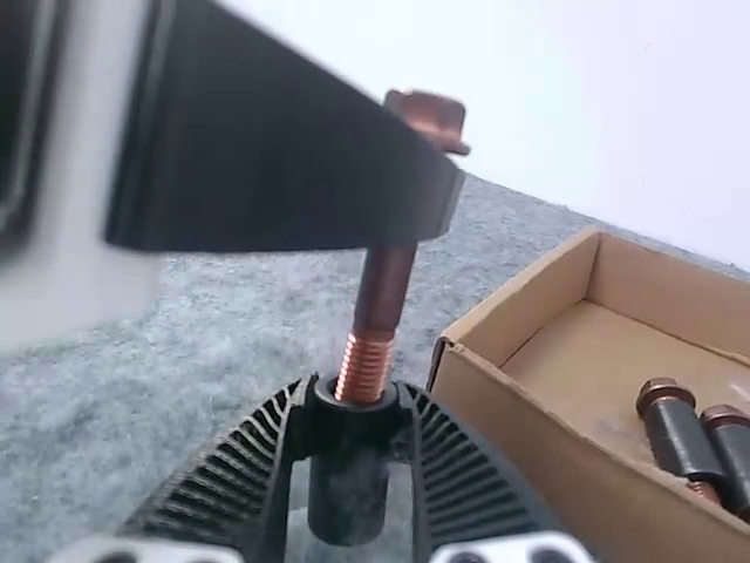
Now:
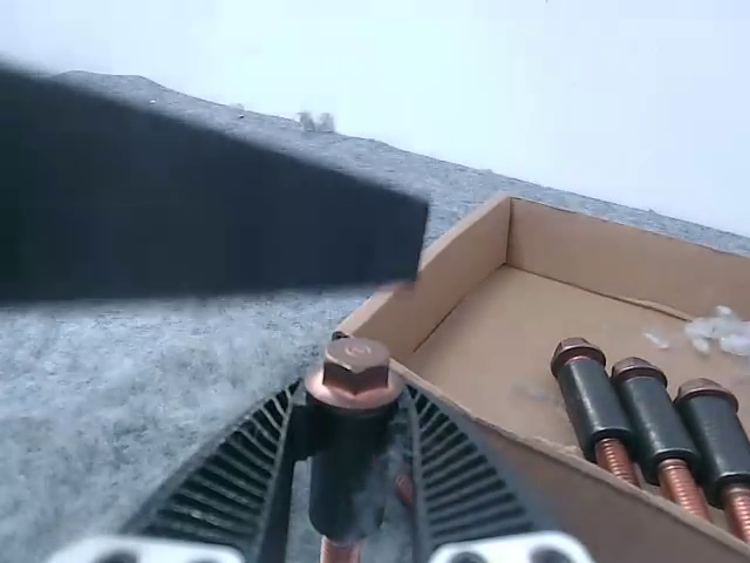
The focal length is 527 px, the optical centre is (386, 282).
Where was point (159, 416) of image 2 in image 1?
[255, 398]
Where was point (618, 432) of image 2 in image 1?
[712, 476]
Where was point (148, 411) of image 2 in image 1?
[243, 391]
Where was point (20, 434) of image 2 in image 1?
[125, 396]
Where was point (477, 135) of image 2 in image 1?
[557, 171]
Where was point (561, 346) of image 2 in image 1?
[650, 385]
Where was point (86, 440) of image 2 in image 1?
[187, 409]
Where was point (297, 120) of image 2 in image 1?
hidden
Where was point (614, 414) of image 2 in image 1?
[707, 458]
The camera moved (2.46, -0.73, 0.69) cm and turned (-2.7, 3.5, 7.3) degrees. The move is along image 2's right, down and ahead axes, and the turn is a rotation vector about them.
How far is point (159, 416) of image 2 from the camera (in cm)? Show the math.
Match in image 1: (255, 398)
Lens distortion: small
Without the rotation = (255, 398) rotated by (2.7, -3.5, -7.3) degrees = (236, 392)
Parallax in x = 236 - 159 = 77 px
Pixels from centre = 236 - 386 = -150 px
Depth = (focal length * move right - pixels from centre * move ahead) / parallax = (527 * 2.46 - (-150) * 0.69) / 77 = (1296.42 - (-103.5)) / 77 = 1399.92 / 77 = 18.2 cm
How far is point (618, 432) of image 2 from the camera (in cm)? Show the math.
Match in image 1: (712, 476)
Lens distortion: small
Without the rotation = (712, 476) rotated by (2.7, -3.5, -7.3) degrees = (684, 403)
Parallax in x = 684 - 618 = 66 px
Pixels from centre = 684 - 386 = 298 px
Depth = (focal length * move right - pixels from centre * move ahead) / parallax = (527 * 2.46 - 298 * 0.69) / 66 = (1296.42 - 205.62) / 66 = 1090.8 / 66 = 16.5 cm
